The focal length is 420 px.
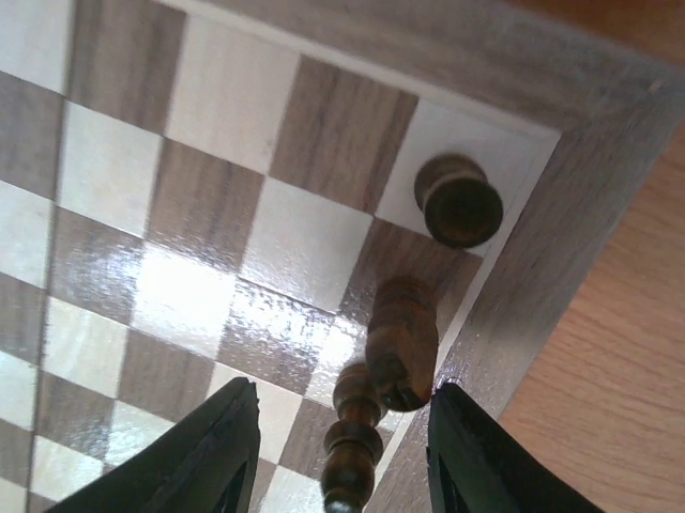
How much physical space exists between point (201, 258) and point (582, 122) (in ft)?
0.335

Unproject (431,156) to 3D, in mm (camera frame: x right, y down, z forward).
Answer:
(21, -24, 101)

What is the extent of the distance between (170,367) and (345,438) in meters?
0.066

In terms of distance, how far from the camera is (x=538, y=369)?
0.140 m

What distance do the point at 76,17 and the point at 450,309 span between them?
0.396ft

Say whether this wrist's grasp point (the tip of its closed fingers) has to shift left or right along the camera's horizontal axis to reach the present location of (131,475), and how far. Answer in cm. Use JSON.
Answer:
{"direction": "left", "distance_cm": 2.8}

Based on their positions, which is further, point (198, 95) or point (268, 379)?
point (268, 379)

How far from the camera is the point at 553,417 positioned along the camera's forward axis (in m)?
0.145

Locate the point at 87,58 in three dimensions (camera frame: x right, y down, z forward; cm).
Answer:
(-6.6, -5.1, 10.6)

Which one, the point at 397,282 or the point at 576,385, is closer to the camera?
the point at 397,282

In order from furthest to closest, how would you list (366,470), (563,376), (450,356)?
(563,376), (450,356), (366,470)

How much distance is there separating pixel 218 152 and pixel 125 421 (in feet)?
0.333

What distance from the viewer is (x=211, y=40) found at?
10.0 centimetres

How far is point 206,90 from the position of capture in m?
0.104

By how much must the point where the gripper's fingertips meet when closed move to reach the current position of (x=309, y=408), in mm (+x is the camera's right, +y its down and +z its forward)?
(-11, 14, 35)

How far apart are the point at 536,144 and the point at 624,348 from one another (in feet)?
0.264

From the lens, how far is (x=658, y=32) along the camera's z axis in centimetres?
10.6

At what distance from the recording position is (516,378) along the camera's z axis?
116 mm

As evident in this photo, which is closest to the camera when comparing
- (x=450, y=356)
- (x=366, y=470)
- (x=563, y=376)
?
(x=366, y=470)

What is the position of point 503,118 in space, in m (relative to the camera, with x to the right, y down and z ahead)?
(0.037, -0.032, 0.095)

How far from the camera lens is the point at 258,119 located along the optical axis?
10.4cm

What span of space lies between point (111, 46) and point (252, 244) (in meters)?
0.061

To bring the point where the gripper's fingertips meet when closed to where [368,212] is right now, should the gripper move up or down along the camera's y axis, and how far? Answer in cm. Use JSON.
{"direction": "up", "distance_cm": 4.5}

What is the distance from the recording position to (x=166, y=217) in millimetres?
117

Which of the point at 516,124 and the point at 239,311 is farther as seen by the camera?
the point at 239,311

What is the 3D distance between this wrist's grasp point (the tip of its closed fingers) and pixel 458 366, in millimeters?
39

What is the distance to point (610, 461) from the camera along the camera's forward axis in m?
0.146
